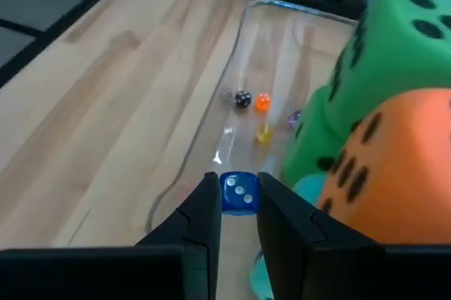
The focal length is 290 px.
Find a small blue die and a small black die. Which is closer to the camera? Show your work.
Small blue die: at (238, 181), depth ≈ 9.7 cm
Small black die: at (242, 96), depth ≈ 32.2 cm
Depths: 9.7 < 32.2
Closer to the camera: small blue die
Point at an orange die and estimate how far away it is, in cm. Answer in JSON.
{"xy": [411, 189], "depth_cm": 8.9}
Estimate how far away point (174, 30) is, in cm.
39.4
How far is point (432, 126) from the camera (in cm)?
9.9
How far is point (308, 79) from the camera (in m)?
0.366
